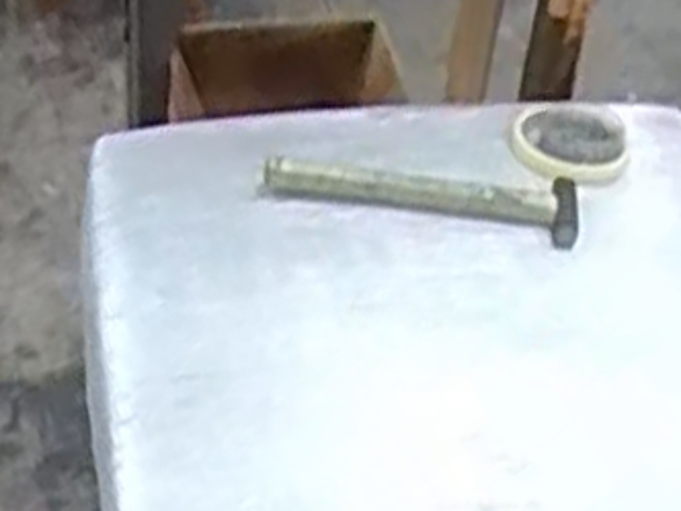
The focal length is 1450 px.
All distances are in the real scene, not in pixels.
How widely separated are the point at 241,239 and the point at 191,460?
18.8 centimetres

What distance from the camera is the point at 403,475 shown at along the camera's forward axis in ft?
3.046

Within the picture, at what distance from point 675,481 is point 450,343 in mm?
178

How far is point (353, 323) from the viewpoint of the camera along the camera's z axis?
1016mm

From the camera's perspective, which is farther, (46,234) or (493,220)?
(46,234)

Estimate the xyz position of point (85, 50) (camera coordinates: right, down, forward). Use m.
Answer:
(-0.416, -0.335, 2.342)

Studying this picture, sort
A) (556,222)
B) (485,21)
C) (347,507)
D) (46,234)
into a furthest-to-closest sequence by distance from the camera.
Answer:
(46,234), (485,21), (556,222), (347,507)

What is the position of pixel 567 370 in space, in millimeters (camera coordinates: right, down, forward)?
(155, 79, 998)

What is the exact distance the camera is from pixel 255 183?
1.085 metres

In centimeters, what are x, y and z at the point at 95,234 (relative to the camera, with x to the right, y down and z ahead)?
(-17.8, -1.5, 104.1)

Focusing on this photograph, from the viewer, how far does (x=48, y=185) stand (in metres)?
2.119

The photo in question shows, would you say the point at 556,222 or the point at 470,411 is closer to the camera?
the point at 470,411

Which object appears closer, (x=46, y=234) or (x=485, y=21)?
(x=485, y=21)

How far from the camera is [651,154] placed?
3.868 feet

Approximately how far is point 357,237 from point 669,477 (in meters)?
0.284

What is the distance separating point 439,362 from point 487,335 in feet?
0.131

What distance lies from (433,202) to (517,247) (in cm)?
7.4

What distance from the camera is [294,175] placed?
3.581ft

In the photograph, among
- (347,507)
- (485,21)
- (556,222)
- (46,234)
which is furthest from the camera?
(46,234)

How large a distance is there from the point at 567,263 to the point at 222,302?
255 mm

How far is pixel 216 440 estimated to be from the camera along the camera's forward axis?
37.17 inches

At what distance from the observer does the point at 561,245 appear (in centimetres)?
107.4

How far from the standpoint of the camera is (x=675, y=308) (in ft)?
3.441
